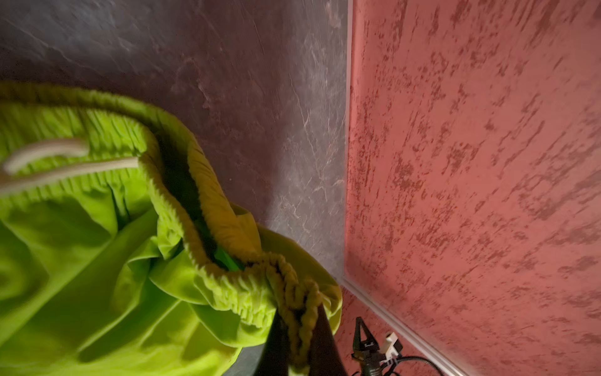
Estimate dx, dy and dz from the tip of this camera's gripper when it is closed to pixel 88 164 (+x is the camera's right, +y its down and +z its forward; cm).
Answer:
(-12.3, -6.3, 3.0)

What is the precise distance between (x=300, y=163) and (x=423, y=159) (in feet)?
0.667

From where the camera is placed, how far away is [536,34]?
19.0cm

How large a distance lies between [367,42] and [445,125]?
152 millimetres

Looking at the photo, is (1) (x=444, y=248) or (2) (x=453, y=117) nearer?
(2) (x=453, y=117)

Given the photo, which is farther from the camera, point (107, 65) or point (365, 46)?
point (365, 46)

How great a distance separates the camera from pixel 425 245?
0.463m

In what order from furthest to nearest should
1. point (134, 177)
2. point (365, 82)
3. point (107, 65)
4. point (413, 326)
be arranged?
point (413, 326), point (365, 82), point (134, 177), point (107, 65)

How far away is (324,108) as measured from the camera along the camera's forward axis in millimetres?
301

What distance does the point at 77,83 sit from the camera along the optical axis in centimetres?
11.6

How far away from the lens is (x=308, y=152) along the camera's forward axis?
1.041ft

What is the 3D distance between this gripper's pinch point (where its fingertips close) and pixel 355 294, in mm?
1026

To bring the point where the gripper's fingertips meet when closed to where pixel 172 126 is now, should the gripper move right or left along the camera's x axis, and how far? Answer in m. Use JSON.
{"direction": "left", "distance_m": 0.079}

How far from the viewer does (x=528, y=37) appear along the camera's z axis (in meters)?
0.195

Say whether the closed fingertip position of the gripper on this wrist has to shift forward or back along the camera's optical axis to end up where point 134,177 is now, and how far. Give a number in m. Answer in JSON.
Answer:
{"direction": "forward", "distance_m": 0.049}

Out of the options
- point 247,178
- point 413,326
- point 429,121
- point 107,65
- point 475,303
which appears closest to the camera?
point 107,65

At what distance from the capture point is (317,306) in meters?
0.077

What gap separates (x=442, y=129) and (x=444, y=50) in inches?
3.74

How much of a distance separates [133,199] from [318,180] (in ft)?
0.905

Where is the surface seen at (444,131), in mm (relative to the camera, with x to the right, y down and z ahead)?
(204, -72, 295)

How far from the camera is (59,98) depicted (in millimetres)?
111

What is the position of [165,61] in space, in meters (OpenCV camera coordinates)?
(-0.090, -0.079, 0.143)

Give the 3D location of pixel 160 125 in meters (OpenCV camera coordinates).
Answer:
(-0.088, -0.036, 0.134)

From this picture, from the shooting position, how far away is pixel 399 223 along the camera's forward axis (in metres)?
0.483

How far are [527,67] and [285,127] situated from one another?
24.8 cm

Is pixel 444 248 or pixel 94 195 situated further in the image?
pixel 444 248
